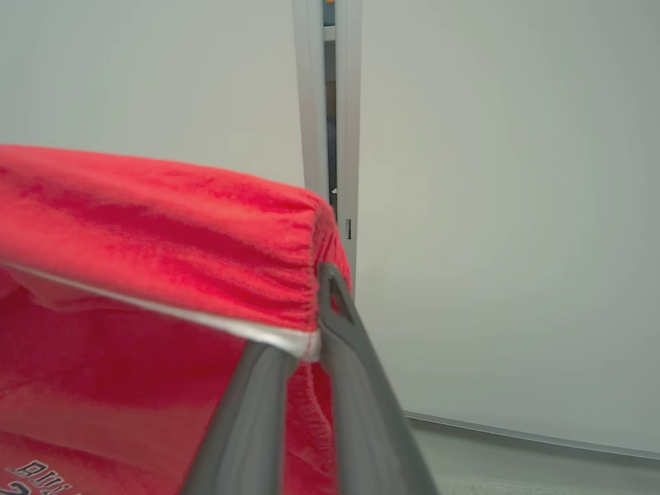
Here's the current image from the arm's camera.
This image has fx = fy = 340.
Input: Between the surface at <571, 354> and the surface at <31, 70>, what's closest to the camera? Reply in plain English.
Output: Closer: the surface at <31, 70>
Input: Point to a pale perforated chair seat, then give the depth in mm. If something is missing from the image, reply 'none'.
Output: none
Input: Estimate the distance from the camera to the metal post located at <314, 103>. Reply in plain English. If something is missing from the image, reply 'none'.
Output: Close to 464 mm.
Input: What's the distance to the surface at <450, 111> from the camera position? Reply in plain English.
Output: The depth is 456 mm.
